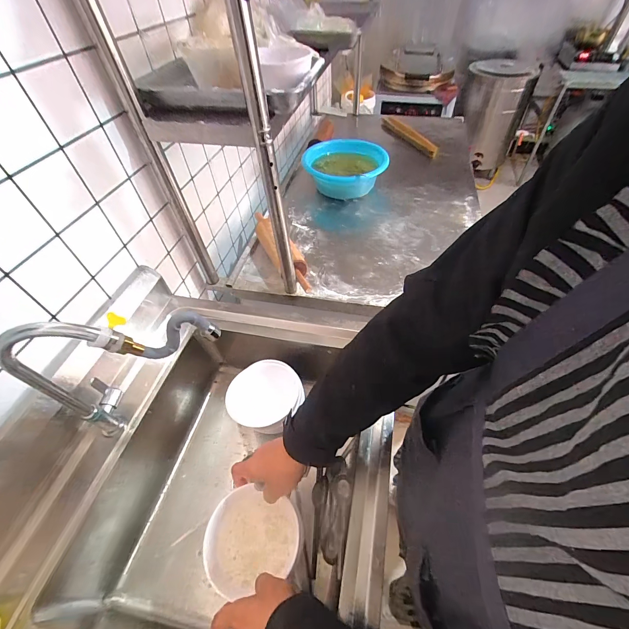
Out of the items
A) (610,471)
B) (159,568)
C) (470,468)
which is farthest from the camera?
(159,568)

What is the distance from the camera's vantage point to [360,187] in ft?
4.02

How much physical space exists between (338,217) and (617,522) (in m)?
1.18

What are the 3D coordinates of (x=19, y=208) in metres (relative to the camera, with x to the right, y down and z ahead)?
(-0.457, -0.166, 0.503)

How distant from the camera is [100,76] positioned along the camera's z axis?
571mm

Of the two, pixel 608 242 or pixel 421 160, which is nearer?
pixel 608 242

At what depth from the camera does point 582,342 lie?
0.603ft

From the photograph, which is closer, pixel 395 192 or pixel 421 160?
pixel 395 192

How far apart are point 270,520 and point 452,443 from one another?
0.35 meters

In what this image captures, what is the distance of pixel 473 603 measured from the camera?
0.26 metres

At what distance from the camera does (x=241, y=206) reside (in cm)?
121.1

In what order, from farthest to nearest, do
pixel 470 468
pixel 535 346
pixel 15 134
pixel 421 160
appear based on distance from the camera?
pixel 421 160
pixel 15 134
pixel 470 468
pixel 535 346

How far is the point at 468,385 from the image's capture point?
34.0cm

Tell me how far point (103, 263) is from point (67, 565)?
52.7 cm

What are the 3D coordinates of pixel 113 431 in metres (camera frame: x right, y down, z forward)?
(-0.367, 0.215, 0.587)

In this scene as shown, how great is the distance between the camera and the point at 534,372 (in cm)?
21.8

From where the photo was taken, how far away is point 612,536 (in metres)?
0.13

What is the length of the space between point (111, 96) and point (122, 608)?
93.3 centimetres

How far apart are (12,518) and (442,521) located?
0.65 meters

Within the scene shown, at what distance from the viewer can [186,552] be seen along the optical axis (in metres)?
0.63

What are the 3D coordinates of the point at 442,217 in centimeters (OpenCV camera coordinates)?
(49.6, -37.2, 114.8)

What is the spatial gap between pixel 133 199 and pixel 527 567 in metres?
0.86
